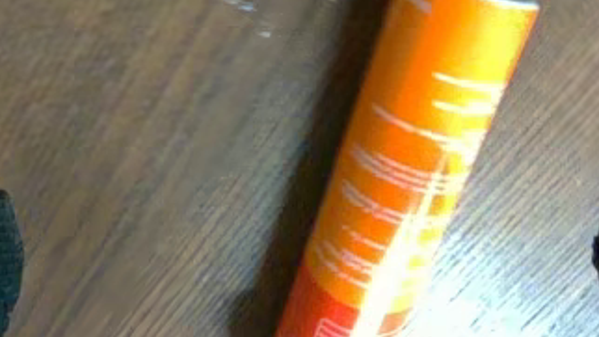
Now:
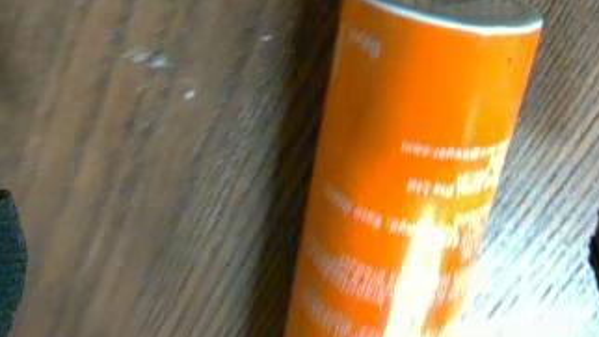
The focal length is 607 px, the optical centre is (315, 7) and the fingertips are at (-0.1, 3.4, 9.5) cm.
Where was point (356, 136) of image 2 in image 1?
[400, 71]
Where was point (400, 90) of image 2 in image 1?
[440, 38]
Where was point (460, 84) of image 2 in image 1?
[481, 39]
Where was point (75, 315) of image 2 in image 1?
[140, 201]
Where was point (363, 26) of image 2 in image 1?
out of view
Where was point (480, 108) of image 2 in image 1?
[491, 59]
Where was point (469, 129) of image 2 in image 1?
[481, 72]
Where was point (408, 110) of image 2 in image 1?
[442, 54]
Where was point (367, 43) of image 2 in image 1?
[419, 2]
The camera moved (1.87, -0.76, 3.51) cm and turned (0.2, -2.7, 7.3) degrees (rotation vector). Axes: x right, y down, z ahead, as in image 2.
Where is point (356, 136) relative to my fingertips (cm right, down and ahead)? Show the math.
Match in image 1: (400, 71)
Lens distortion: small
With the camera's turn undone = (400, 71) rotated by (-0.2, 2.7, -7.3) degrees = (437, 60)
Shift in x = 437 - 356 = 81 px
Pixels from centre = 437 - 315 = 122 px
Depth = (focal length * move right - pixels from centre * move ahead) / shift = (607 * 1.87 - 122 * 3.51) / 81 = (1135.09 - 428.22) / 81 = 706.87 / 81 = 8.7 cm
Right of the camera = (x - centre x) * depth / focal length = (356 - 315) * 8.7 / 607 = 0.6 cm
Down from the camera = (y - centre y) * depth / focal length = (136 - 7) * 8.7 / 607 = 1.8 cm
From the fingertips = (right, down, depth) - fingertips = (0.6, 1.8, 8.7) - (-0.1, 3.4, 9.5) = (0.7, -1.6, -0.8) cm
Between the fingers? maybe
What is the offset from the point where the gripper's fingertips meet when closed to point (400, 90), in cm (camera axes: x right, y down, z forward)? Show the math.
Match in image 1: (440, 38)
Lens distortion: small
With the camera's turn undone = (440, 38) rotated by (-0.2, 2.7, -7.3) degrees = (473, 22)
Shift in x = 473 - 400 = 73 px
Pixels from centre = 473 - 315 = 158 px
Depth = (focal length * move right - pixels from centre * move ahead) / shift = (607 * 1.87 - 158 * 3.51) / 73 = (1135.09 - 554.58) / 73 = 580.51 / 73 = 8.0 cm
Right of the camera = (x - centre x) * depth / focal length = (400 - 315) * 8.0 / 607 = 1.1 cm
Down from the camera = (y - centre y) * depth / focal length = (90 - 7) * 8.0 / 607 = 1.1 cm
From the fingertips = (right, down, depth) - fingertips = (1.1, 1.1, 8.0) - (-0.1, 3.4, 9.5) = (1.2, -2.3, -1.5) cm
Between the fingers? no
